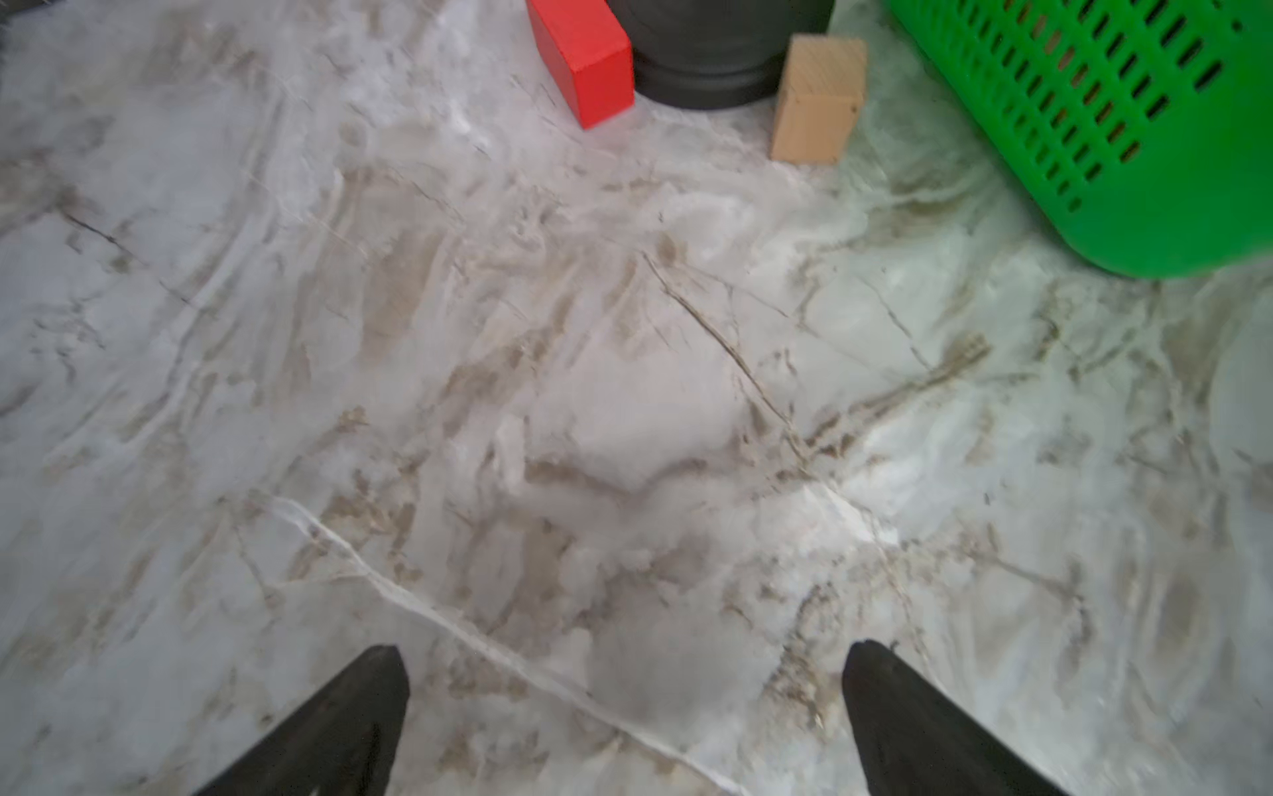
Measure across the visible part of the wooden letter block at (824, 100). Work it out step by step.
Real size ≈ 3.1 cm
Edge pixels: (779, 95), (861, 105)
Size in the image = √((861 - 779)² + (105 - 95)²) = 83 px
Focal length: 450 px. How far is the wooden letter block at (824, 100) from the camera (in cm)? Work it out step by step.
Distance from the camera = focal length × real size / size in the image = 450 × 3.1 / 83 = 16.8 cm
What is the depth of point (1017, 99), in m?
0.166
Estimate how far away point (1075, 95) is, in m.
0.148
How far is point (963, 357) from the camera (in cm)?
16.8
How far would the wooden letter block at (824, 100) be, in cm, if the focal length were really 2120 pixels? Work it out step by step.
Distance from the camera = focal length × real size / size in the image = 2120 × 3.1 / 83 = 79.2 cm
